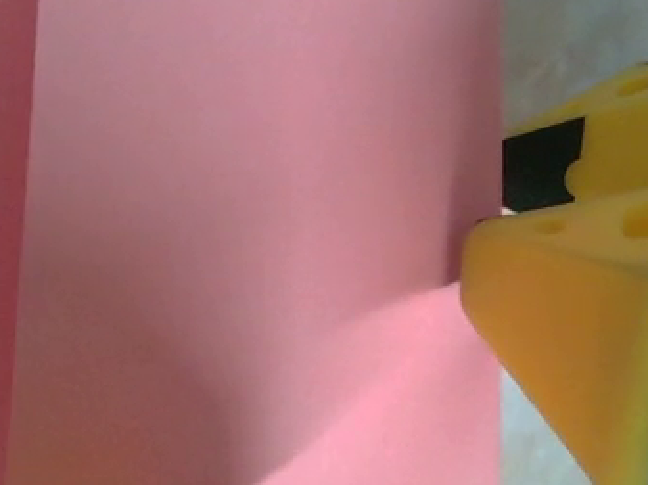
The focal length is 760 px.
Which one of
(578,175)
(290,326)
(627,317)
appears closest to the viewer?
(627,317)

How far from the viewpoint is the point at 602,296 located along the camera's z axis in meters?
0.088

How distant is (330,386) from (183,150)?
43 millimetres

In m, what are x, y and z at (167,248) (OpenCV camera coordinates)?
(-0.020, 0.001, 0.095)

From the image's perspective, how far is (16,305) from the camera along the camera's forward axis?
9.4cm

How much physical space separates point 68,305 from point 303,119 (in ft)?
0.138

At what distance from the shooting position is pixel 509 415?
7.18 inches

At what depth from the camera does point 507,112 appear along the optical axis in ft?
0.522

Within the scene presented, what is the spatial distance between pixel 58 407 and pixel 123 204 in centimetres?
2.5

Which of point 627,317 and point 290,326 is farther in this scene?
point 290,326

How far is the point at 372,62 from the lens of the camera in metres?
0.117

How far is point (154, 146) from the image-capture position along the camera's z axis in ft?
0.305

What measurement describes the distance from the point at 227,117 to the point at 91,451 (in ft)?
0.149

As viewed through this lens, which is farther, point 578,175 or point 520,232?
point 578,175

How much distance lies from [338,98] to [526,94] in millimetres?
65

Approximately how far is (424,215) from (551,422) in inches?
1.55

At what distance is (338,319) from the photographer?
11.4 cm

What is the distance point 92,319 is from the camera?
0.089 meters

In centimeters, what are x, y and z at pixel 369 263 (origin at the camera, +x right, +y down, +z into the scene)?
(0.7, 0.3, 11.7)

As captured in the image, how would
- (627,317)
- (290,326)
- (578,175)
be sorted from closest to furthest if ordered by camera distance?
(627,317) < (290,326) < (578,175)

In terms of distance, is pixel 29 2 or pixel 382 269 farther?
pixel 382 269

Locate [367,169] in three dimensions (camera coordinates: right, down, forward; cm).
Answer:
(0.6, -1.1, 11.7)

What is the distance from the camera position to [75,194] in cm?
8.8
